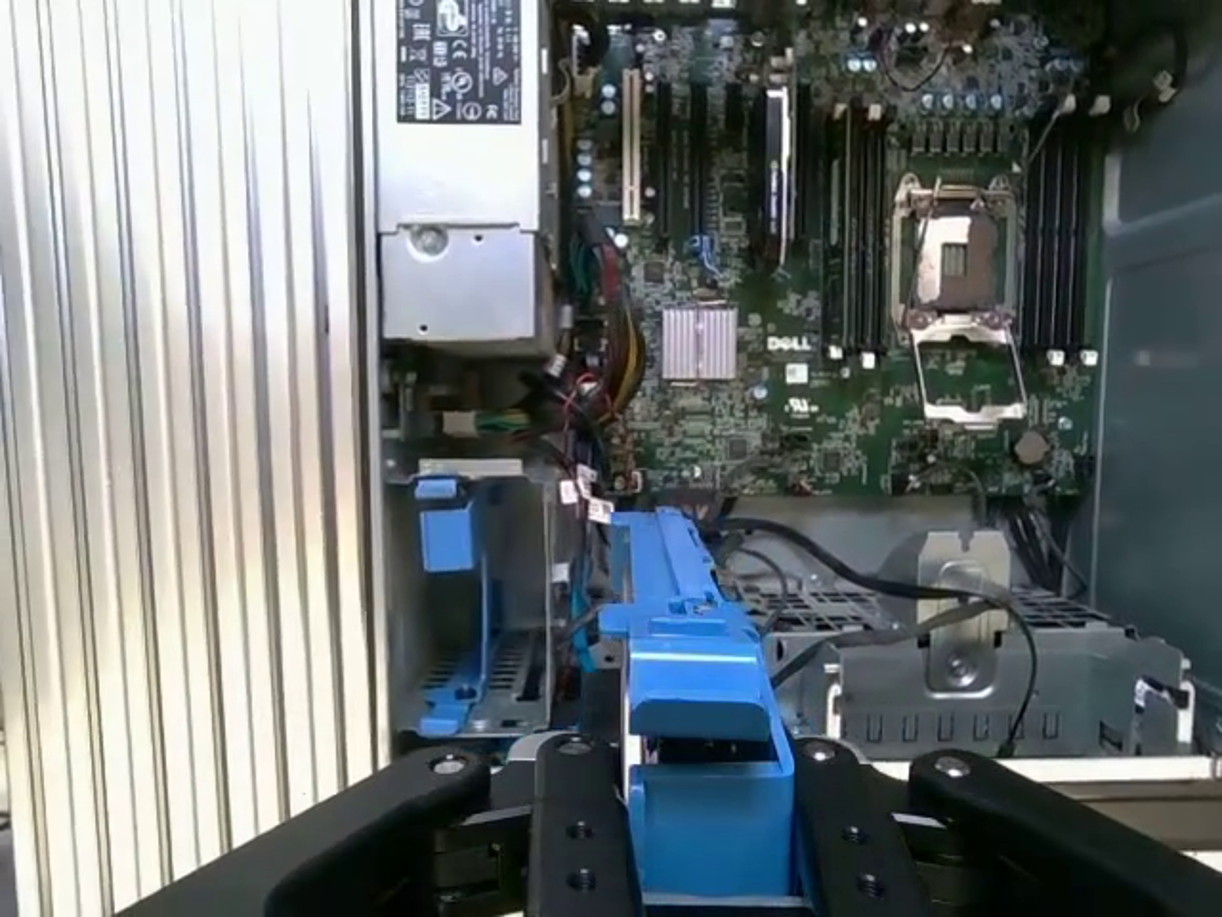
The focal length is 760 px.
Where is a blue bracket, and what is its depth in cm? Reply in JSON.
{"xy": [711, 822], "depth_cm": 10.3}
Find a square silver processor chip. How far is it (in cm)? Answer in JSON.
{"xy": [697, 335], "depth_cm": 46.3}
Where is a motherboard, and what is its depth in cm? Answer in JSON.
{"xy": [846, 201], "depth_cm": 45.8}
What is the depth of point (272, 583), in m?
0.509
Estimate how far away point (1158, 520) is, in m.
0.421
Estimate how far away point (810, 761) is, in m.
0.110
